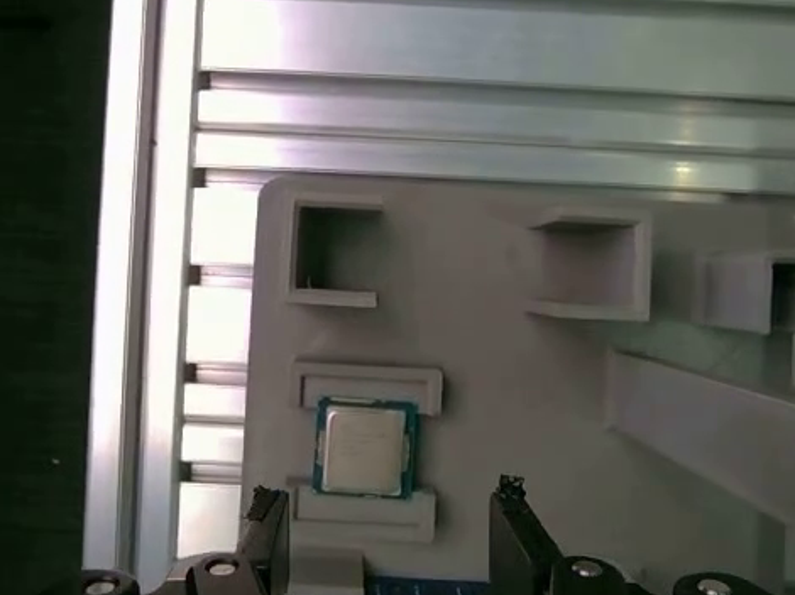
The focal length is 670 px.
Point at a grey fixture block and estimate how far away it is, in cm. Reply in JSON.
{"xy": [398, 384], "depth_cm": 25.5}
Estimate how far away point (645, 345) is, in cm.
26.7
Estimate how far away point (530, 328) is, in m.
0.27
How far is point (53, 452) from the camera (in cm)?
109.6
